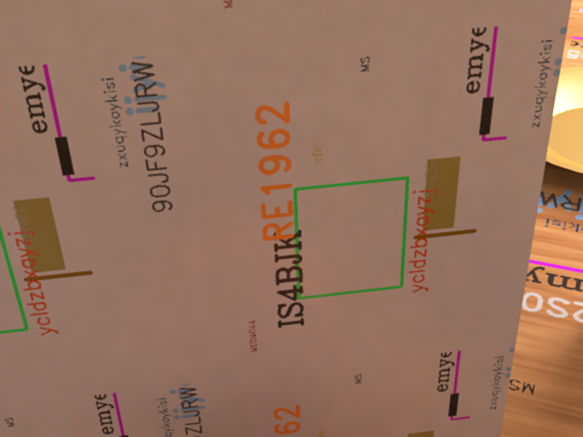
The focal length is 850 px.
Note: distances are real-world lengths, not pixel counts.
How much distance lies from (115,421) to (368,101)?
0.148 meters

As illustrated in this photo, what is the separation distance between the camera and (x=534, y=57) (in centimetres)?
24.4

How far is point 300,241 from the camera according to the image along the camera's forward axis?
0.270 meters

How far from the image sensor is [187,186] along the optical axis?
252 millimetres

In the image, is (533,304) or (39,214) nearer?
(39,214)

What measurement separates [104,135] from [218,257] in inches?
2.16

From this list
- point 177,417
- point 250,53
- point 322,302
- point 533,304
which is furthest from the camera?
point 533,304

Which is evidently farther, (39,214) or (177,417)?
(177,417)

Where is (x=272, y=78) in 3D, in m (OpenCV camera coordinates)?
(-0.005, -0.039, 0.236)

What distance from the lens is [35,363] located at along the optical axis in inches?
11.13

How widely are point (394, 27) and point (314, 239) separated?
0.073 meters

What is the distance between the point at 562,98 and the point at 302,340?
0.380 metres

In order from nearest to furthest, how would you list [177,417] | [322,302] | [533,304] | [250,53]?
[250,53], [322,302], [177,417], [533,304]

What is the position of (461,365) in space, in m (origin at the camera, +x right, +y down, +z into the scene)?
(0.062, 0.054, 0.312)

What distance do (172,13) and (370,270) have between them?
108 millimetres

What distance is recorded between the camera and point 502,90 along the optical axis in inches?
9.80

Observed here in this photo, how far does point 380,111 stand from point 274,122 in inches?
1.22

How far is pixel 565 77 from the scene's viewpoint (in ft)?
1.999

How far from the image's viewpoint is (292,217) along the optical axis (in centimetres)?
26.4

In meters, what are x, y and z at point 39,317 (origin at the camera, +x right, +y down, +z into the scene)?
(-0.081, 0.032, 0.272)

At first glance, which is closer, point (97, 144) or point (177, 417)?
point (97, 144)

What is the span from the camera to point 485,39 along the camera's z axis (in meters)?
0.239

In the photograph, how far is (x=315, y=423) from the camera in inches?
12.54
